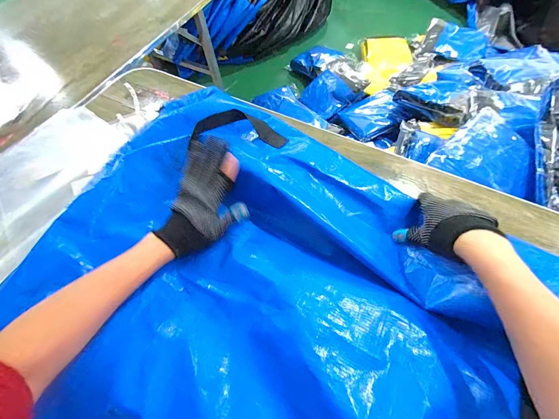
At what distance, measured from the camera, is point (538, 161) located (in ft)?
1.96

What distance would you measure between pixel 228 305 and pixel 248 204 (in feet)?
0.47

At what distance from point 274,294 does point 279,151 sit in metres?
0.24

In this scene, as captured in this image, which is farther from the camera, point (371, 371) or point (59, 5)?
point (59, 5)

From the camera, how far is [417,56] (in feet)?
3.95

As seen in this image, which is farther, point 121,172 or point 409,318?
point 121,172

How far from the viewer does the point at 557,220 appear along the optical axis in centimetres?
45.0

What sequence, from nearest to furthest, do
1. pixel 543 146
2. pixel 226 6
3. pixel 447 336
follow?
pixel 447 336
pixel 543 146
pixel 226 6

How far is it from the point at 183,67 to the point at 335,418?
1364 millimetres

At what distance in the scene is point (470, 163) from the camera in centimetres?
63.5

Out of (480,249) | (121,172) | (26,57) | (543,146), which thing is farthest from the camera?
(26,57)

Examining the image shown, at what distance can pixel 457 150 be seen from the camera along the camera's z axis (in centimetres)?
65.5

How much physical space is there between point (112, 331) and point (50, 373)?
0.216ft

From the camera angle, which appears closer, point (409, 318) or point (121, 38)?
point (409, 318)

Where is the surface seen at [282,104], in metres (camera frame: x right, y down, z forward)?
(0.010, -0.414, 1.118)

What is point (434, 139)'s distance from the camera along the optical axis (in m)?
0.71

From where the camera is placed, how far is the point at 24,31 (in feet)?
2.74

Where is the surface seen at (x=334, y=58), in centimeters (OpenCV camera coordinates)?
(24.0, -65.3, 122.6)

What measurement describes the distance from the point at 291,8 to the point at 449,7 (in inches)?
37.41

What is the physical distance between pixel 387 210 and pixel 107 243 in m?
0.43

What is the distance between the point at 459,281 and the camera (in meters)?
0.36

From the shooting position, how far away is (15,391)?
0.800 ft

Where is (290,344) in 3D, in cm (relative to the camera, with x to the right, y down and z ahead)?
(1.3, 15.8, 33.3)
